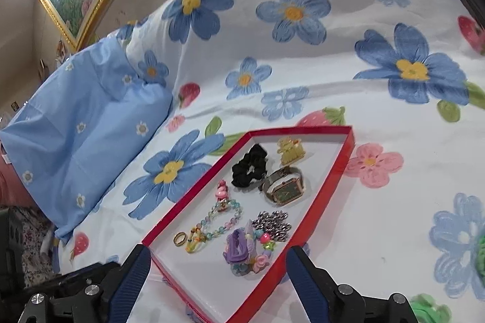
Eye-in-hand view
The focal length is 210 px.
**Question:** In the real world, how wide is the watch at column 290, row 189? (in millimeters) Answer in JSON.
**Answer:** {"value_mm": 52}

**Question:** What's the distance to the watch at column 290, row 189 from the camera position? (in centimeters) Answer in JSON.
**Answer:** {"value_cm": 23.5}

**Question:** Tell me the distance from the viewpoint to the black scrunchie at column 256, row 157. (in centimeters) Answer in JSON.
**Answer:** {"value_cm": 32.0}

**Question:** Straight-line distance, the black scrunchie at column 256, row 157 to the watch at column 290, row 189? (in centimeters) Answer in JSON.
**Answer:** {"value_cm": 10.1}

